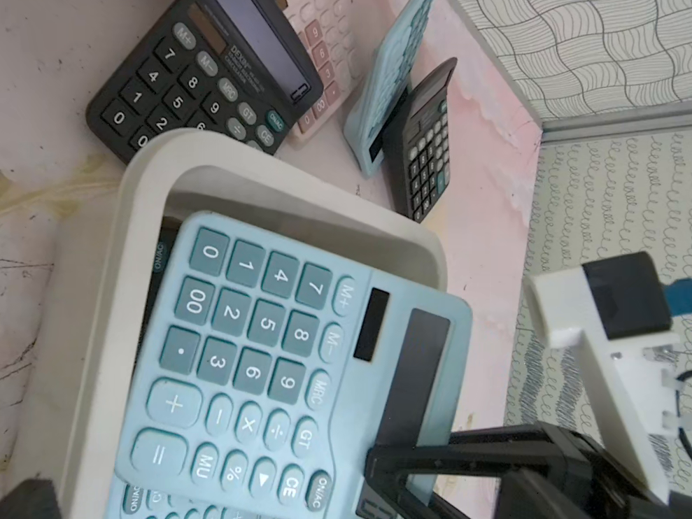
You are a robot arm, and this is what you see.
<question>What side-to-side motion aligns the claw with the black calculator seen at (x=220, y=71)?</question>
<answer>40 millimetres to the left</answer>
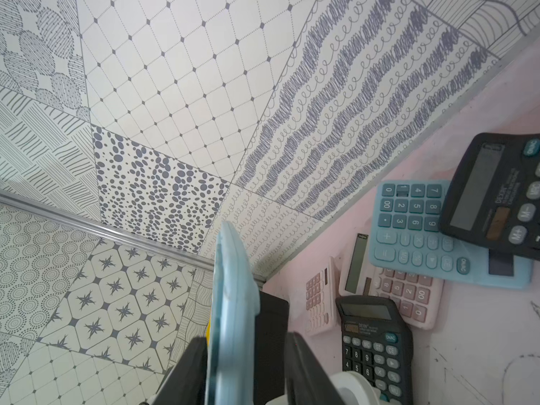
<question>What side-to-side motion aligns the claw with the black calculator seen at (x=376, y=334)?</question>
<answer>188 millimetres to the right</answer>
